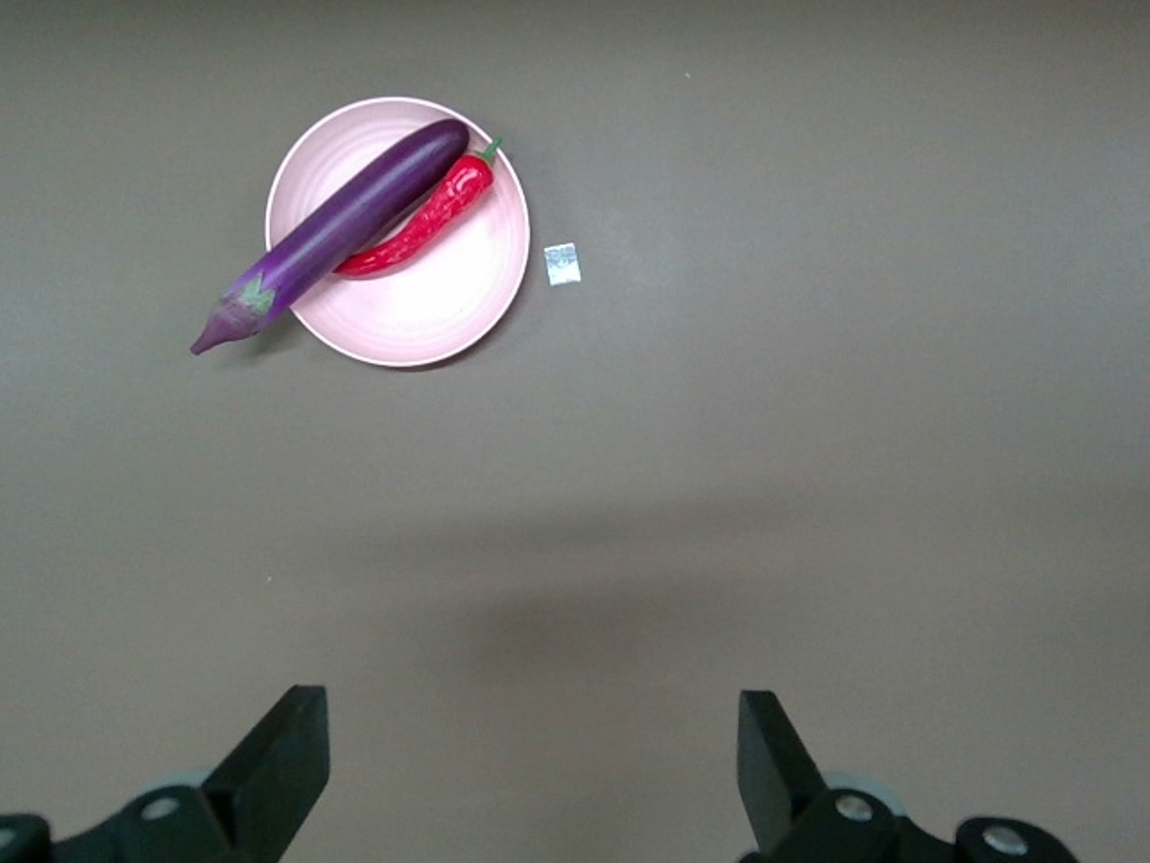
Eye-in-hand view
> Using the red chili located at (469, 178) as the origin, is the pink plate located at (414, 315) up or down along the image's vertical axis?
[a] up [b] down
b
> To move the purple eggplant located at (378, 196) onto the spot where the pink plate located at (414, 315) is, which way and how far in camera left/right, up/down and forward/back?
[a] right: 1.6 cm, then down: 7.8 cm, then forward: 4.5 cm [b] right: 1.6 cm, then up: 7.8 cm, then forward: 4.5 cm
a
